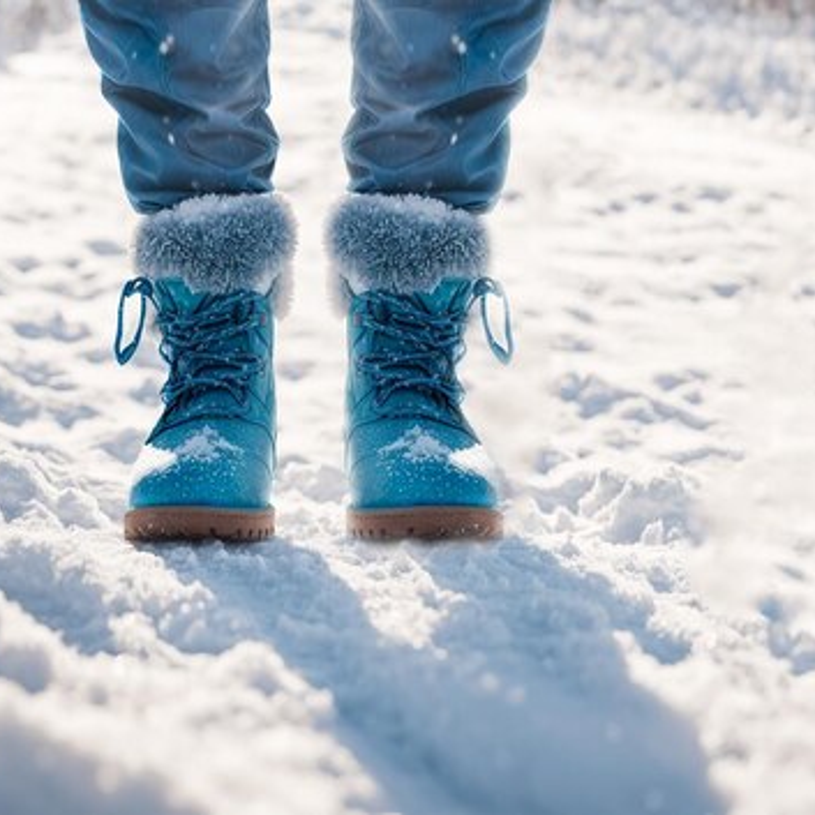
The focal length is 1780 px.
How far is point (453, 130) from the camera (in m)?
1.221
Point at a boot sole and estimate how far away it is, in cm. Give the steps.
Location: (425, 522)
Edges: (347, 525), (502, 522)
Apparent size = sqrt((502 - 347)^2 + (525 - 522)^2) = 155 px
Physical size: about 10.2 cm
Distance = focal length * physical size / apparent size = 1780 * 10.2 / 155 = 117.1 cm
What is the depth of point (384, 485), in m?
1.177
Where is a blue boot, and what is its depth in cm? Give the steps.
Location: (208, 368)
Edges: (199, 539), (218, 197)
Apparent size = sqrt((218 - 199)^2 + (539 - 197)^2) = 343 px
Physical size: about 23.2 cm
Distance = focal length * physical size / apparent size = 1780 * 23.2 / 343 = 120.4 cm
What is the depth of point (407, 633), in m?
1.039
